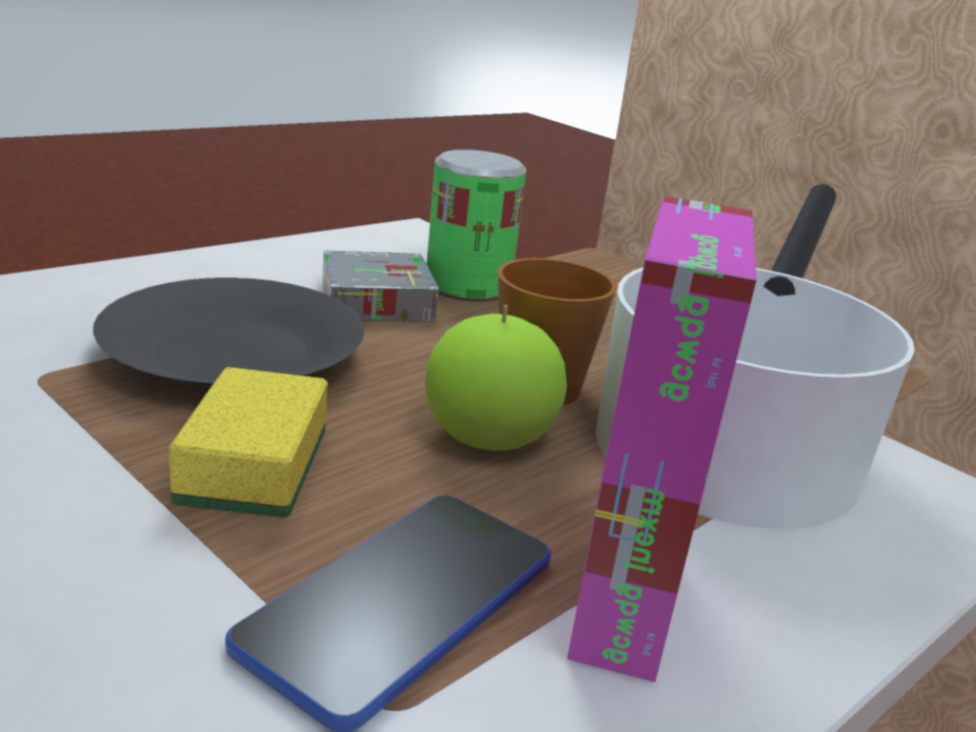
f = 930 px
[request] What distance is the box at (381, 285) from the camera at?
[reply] 69.8 centimetres
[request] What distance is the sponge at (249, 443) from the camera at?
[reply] 46.3 centimetres
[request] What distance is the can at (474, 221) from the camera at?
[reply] 73.2 centimetres
